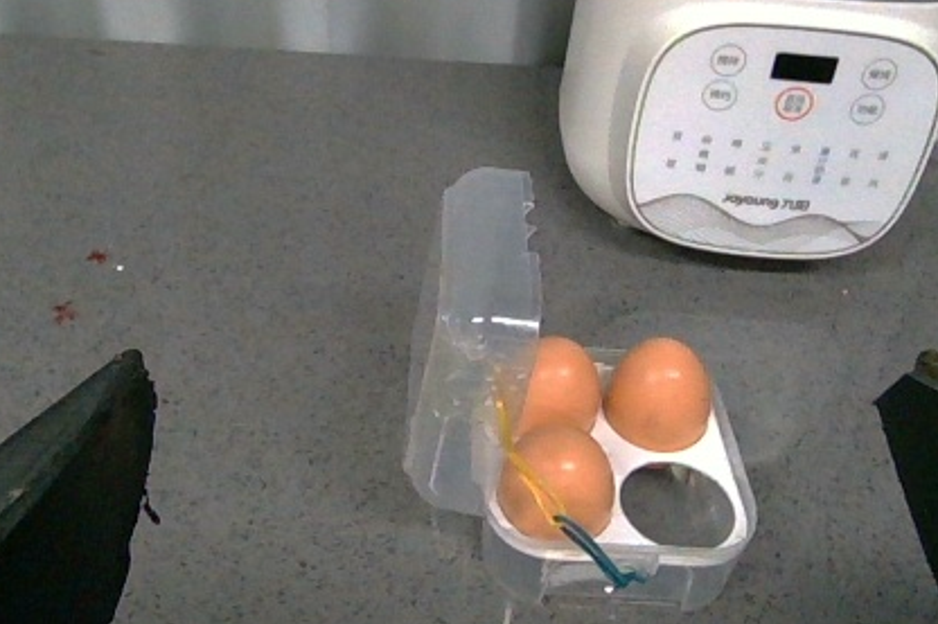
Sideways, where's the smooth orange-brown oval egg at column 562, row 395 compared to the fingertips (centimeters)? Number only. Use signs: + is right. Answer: 3.9
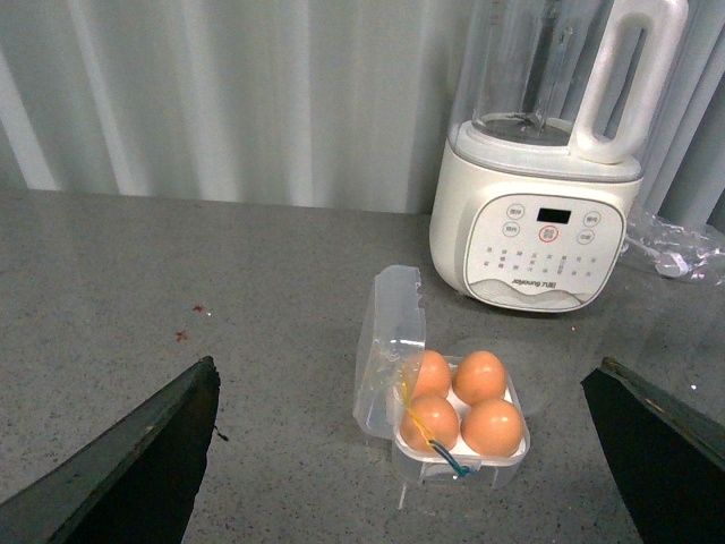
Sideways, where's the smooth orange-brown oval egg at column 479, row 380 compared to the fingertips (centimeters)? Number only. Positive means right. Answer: 8.2
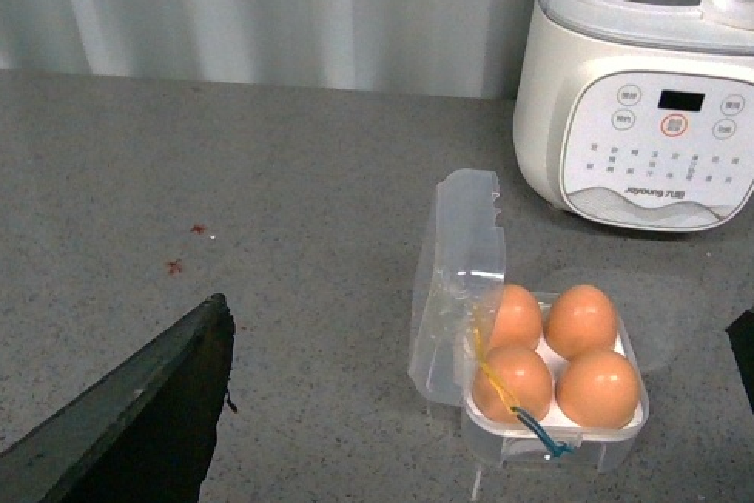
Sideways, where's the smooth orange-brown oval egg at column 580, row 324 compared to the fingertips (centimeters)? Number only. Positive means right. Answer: 7.8
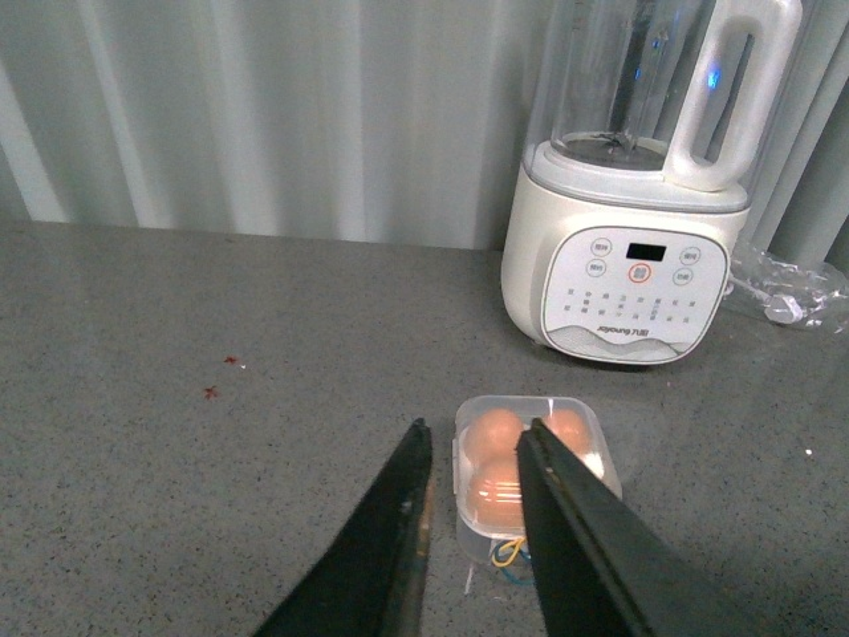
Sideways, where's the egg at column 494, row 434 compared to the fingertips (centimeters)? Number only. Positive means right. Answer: 3.7
